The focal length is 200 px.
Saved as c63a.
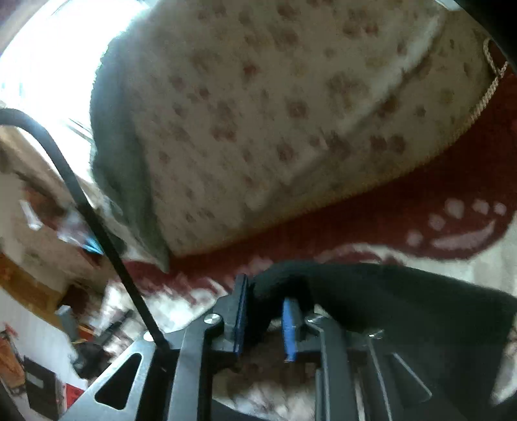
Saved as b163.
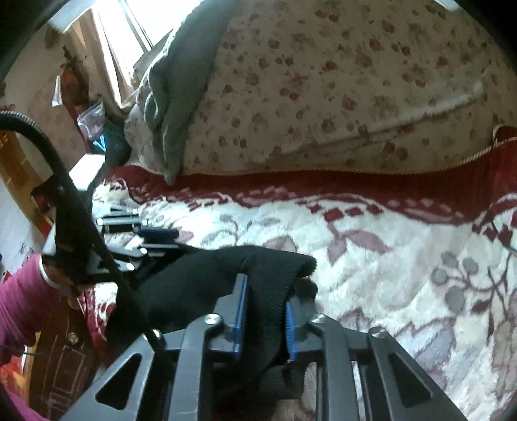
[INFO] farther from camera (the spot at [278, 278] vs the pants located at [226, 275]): the pants located at [226, 275]
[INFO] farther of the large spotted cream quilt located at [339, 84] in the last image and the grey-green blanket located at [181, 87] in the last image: the grey-green blanket
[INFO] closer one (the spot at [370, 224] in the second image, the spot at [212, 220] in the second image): the spot at [370, 224] in the second image
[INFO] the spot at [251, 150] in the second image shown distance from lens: 42.8 centimeters
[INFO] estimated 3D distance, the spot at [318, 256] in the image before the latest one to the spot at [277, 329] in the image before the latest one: 9.7 centimeters
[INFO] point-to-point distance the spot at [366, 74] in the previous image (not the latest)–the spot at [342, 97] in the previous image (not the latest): 4.5 centimeters
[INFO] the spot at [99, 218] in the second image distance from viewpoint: 19.2 centimeters
